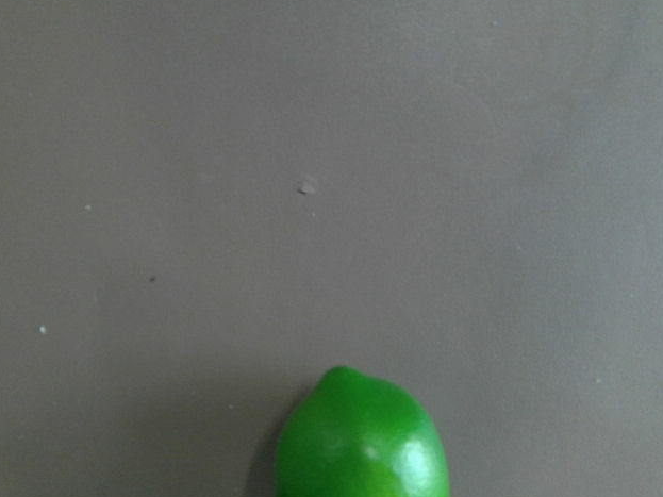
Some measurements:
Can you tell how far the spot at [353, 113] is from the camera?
17.2 cm
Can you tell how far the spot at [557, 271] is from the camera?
18.0 cm
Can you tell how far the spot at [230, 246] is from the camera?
17.2 cm
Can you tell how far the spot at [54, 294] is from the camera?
16.9 cm
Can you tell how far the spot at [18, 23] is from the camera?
16.4 cm
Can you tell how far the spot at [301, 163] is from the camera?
17.2 cm
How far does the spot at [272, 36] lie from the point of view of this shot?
17.0 cm
